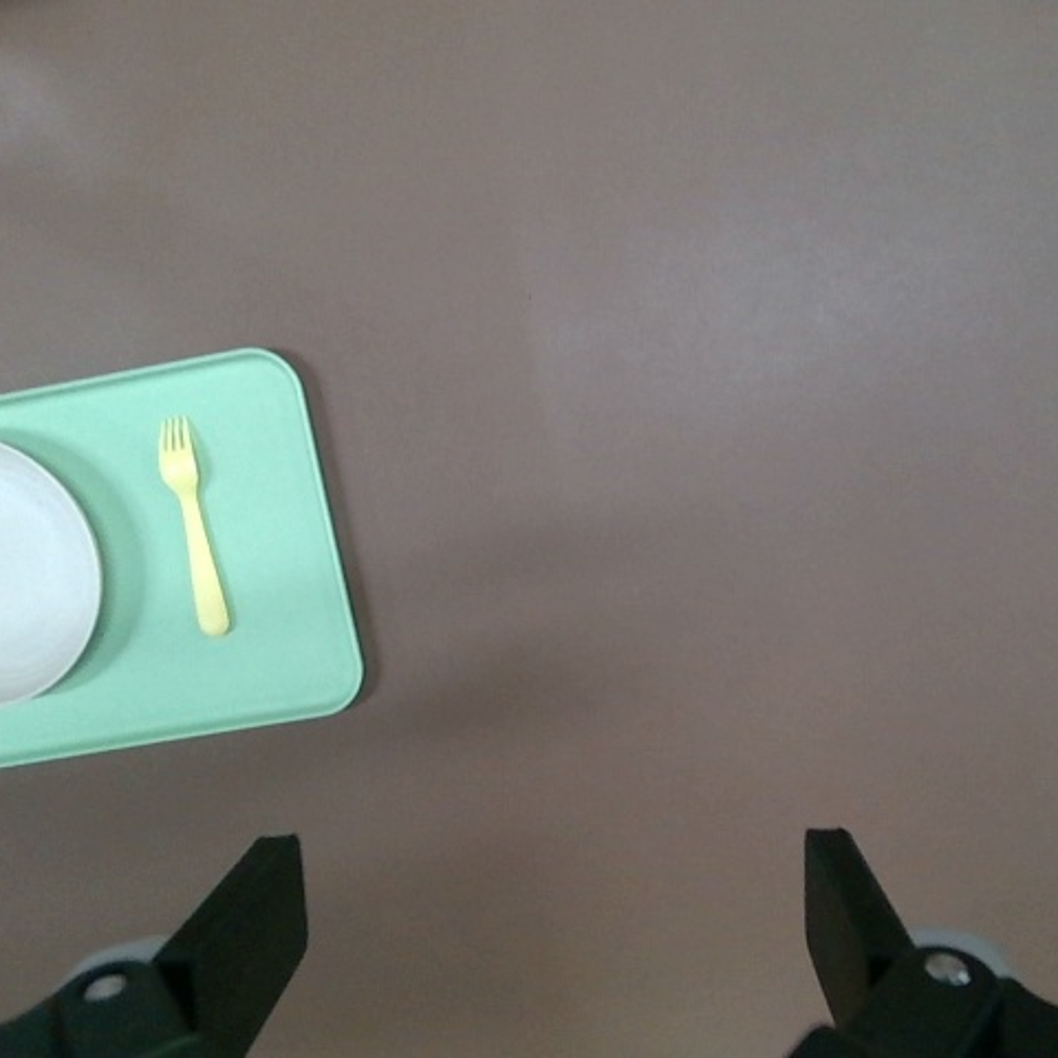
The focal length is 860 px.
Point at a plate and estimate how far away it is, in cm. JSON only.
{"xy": [16, 549], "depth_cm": 61.2}
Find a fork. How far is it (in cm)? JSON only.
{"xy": [177, 446], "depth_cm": 60.1}
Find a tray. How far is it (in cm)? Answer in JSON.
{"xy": [153, 682], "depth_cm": 62.5}
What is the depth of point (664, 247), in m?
0.576
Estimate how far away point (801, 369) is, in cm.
58.4
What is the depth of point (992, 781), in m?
0.618
